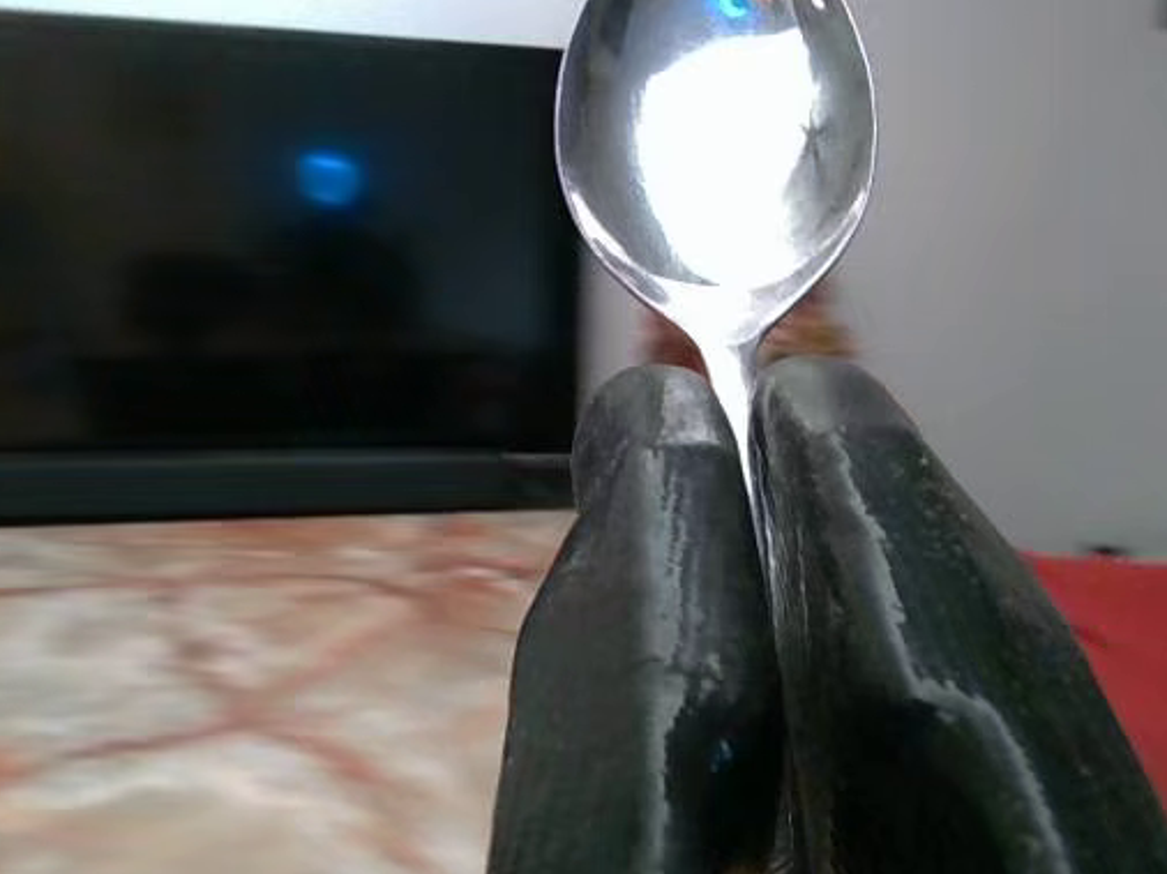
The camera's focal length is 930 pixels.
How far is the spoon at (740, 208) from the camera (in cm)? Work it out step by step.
True span ≈ 3.9 cm
Opposite edges: (557, 144), (844, 245)
Span in the image = sqrt((844 - 557)^2 + (245 - 144)^2) = 304 px
Distance = focal length * true span / span in the image = 930 * 3.9 / 304 = 11.9 cm
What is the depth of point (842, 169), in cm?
11.1
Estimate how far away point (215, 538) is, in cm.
76.4
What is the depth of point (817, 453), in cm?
7.1
